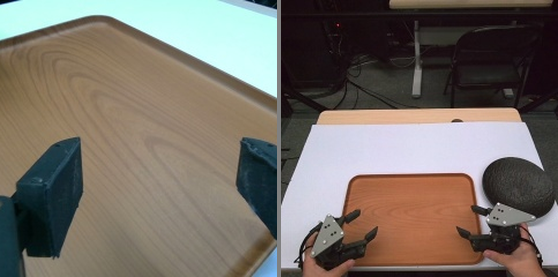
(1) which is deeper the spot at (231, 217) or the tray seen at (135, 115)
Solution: the tray seen at (135, 115)
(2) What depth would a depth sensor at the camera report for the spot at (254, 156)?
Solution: 91 millimetres
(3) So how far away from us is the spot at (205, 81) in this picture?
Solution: 279 millimetres
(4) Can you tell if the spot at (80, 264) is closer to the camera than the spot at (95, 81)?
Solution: yes
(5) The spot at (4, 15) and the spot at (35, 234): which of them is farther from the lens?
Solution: the spot at (4, 15)
